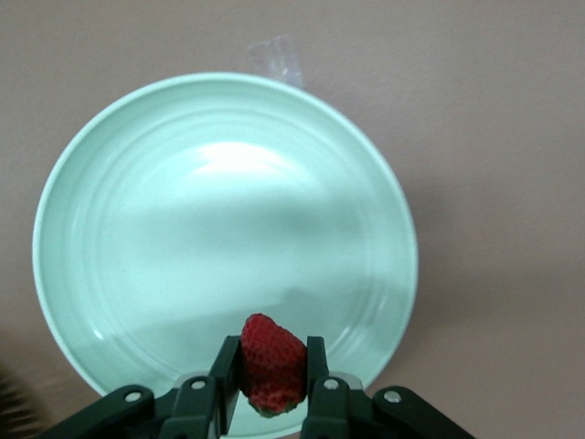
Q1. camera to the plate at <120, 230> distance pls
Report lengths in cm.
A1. 19.9

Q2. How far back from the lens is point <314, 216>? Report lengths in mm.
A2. 198

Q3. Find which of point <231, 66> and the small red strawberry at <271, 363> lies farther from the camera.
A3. point <231, 66>

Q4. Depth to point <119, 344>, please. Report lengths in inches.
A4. 8.0

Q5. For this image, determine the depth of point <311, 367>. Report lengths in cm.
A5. 13.3

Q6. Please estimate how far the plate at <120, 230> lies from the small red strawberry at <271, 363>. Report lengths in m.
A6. 0.119

